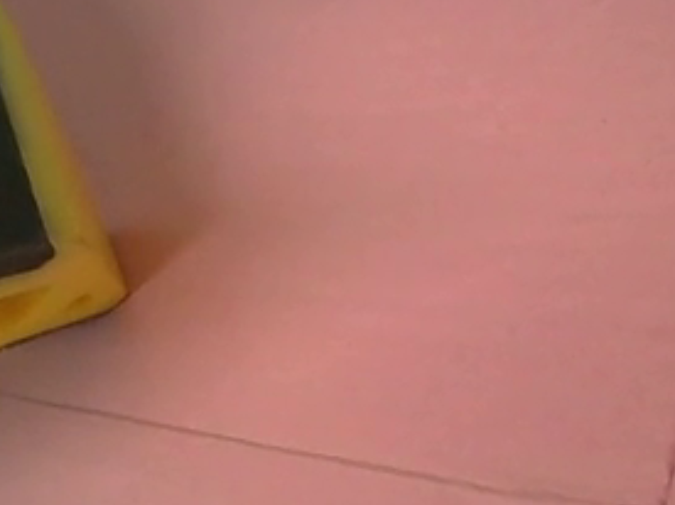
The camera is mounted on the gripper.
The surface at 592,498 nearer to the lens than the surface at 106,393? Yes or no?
yes

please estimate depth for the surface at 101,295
roughly 0.132 metres

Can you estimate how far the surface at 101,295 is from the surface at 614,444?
roughly 0.071 metres

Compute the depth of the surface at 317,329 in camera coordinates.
roughly 0.118 metres

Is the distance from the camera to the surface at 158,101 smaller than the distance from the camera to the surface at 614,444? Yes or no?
no

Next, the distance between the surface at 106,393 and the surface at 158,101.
roughly 0.045 metres

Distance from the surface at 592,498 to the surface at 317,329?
roughly 0.042 metres

